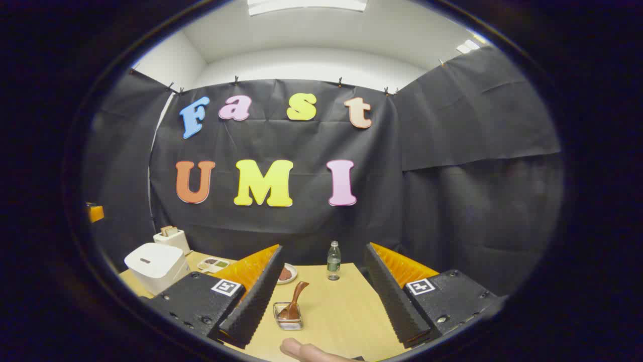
* **the spot at pixel 212,183 vs the spot at pixel 451,228 nearer camera:** the spot at pixel 451,228
* **the spot at pixel 358,251 to the spot at pixel 297,67 dist:** 158.3 centimeters
* **the spot at pixel 337,85 to the spot at pixel 400,87 straight line:** 58.6 centimeters
* **the spot at pixel 400,87 depth (from camera):** 104.1 centimeters
